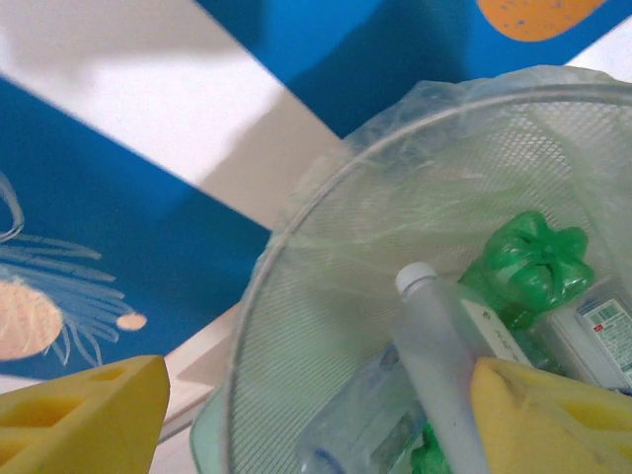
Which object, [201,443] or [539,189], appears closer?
[539,189]

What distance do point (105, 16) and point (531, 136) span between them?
261mm

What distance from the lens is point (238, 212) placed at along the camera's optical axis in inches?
15.36

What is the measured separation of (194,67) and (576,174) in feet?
0.818

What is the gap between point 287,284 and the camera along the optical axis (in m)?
0.254

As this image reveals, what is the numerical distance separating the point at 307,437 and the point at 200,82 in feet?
0.834

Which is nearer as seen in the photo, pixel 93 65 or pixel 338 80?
pixel 93 65

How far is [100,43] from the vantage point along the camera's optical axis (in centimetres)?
25.2

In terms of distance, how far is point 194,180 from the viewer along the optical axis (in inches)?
13.76

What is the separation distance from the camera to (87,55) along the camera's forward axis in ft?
0.840

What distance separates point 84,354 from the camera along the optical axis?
516 mm

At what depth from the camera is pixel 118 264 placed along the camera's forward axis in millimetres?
406

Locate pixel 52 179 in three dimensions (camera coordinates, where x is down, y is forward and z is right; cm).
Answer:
(-4.8, 31.8, -21.6)

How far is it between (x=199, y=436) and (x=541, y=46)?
57.0cm

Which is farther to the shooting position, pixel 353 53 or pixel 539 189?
pixel 353 53

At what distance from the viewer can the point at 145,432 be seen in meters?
0.084

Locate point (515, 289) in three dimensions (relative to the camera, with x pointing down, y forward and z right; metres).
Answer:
(0.033, 0.243, 0.127)

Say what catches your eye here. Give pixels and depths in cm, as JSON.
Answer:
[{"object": "pale bottle", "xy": [434, 355], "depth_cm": 22.9}]
